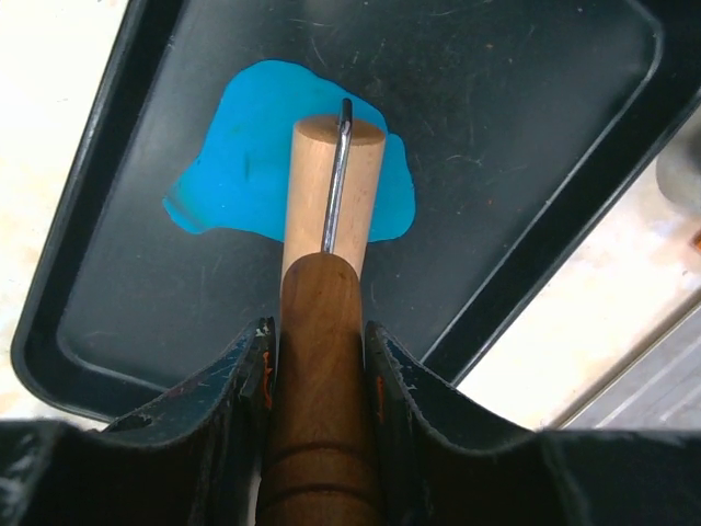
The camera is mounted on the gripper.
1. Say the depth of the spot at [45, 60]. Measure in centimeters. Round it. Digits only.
20
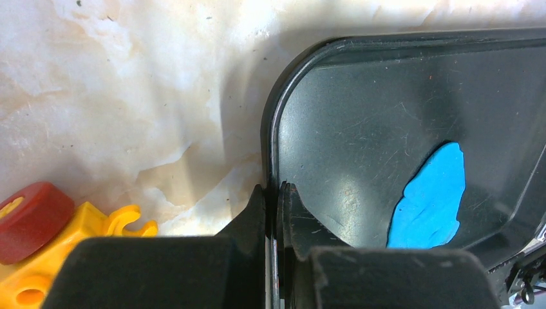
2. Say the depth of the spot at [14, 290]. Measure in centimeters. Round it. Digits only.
9
